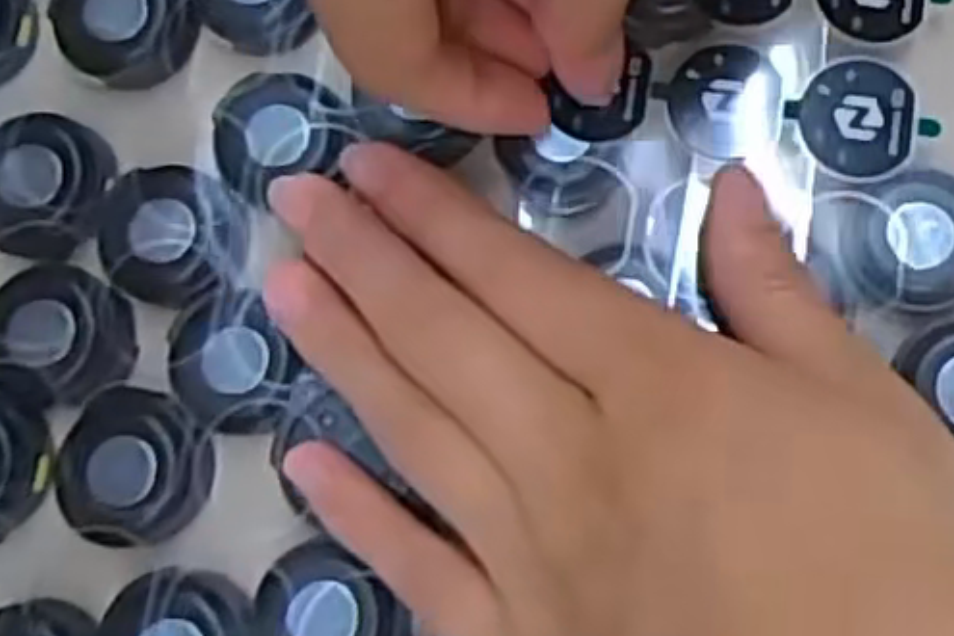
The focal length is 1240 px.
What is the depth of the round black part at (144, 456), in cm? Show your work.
Edge pixels: (124, 385), (124, 548)
Actual span ≈ 3.3 cm
Apparent span = 548 - 385 = 163 px
Distance = focal length × actual span / apparent span = 1240 × 3.3 / 163 = 25.1 cm
